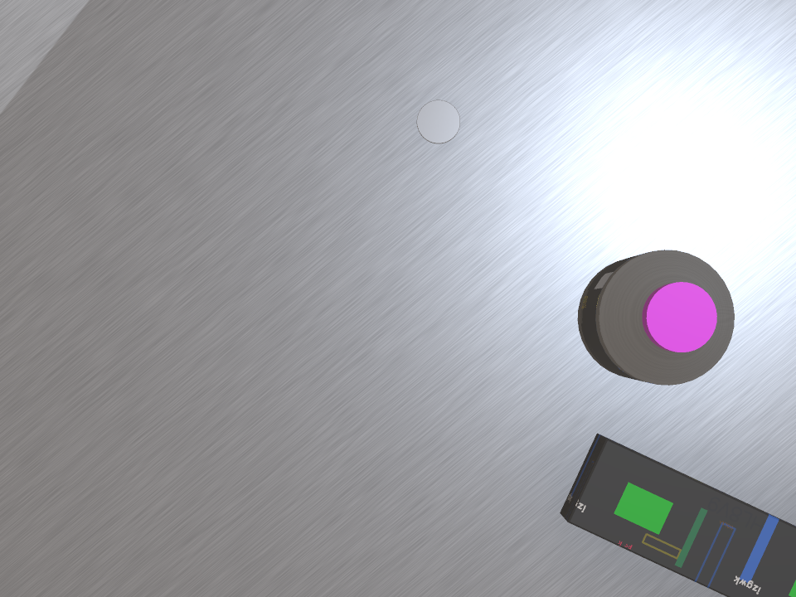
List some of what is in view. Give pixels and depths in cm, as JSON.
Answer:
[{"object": "coin", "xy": [438, 122], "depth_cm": 82.7}]

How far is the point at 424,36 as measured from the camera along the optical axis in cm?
82.9

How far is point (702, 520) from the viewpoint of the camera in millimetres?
786

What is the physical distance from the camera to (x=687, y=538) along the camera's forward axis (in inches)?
30.94

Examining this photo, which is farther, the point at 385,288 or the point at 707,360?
the point at 385,288

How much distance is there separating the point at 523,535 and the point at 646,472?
77 mm

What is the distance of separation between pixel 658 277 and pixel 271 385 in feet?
0.699

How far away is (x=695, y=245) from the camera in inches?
32.59

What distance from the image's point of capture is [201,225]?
82.8cm

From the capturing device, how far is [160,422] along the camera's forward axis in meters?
0.827

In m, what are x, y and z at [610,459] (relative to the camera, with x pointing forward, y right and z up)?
(0.786, 0.102, -0.077)

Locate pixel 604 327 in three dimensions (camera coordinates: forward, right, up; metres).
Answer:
(0.736, 0.092, -0.013)

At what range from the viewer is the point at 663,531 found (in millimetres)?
786

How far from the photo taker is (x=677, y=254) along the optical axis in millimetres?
736

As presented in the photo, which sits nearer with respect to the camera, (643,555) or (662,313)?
(662,313)

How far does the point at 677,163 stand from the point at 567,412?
0.448 feet

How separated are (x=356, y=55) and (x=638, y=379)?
0.724ft
